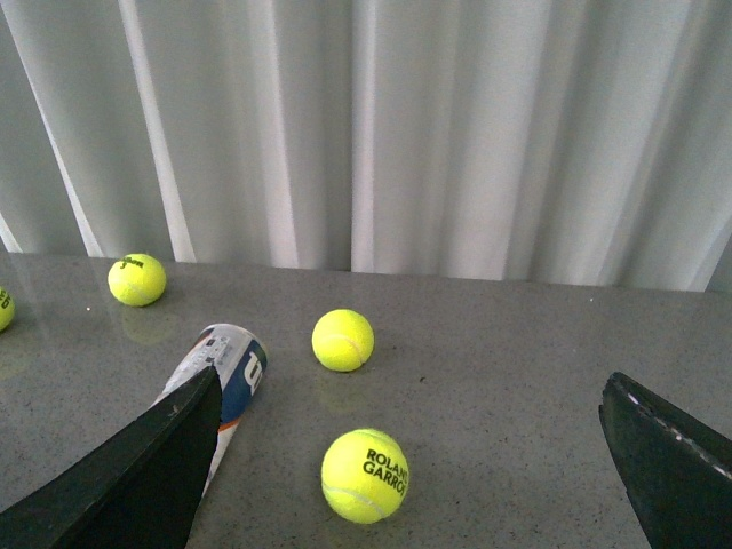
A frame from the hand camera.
lateral/vertical alignment correction for the marked ball @ (364, 474)
(in metres)
0.010 m to the left and 0.217 m down

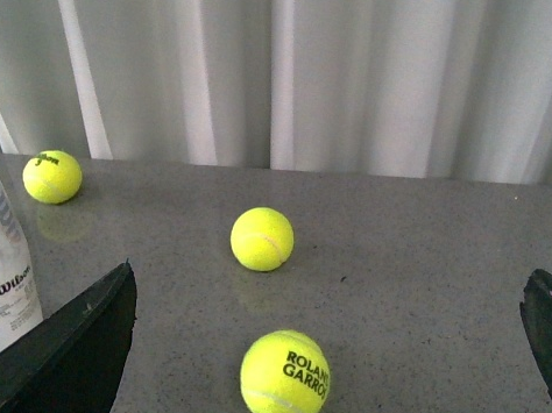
lateral/vertical alignment correction for the yellow ball @ (284, 374)
(in metres)
0.007 m to the left and 0.216 m down

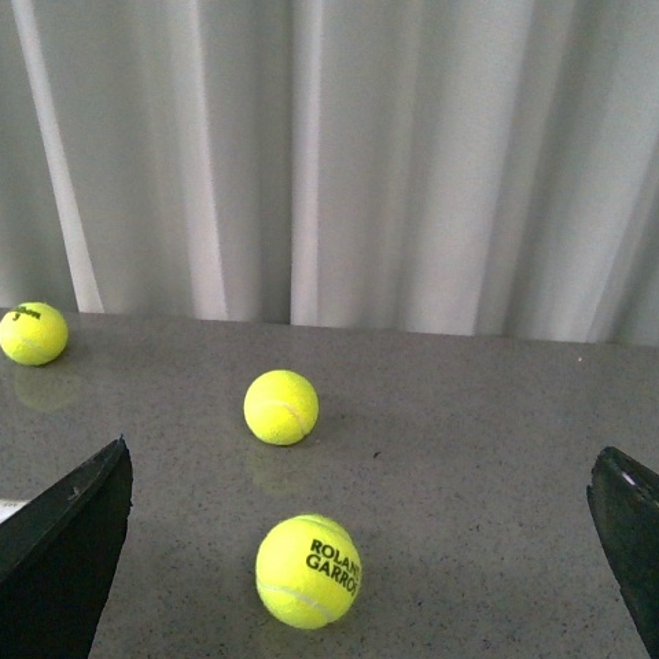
lateral/vertical alignment correction for the yellow ball @ (308, 569)
(in metres)
0.007 m to the left and 0.216 m down

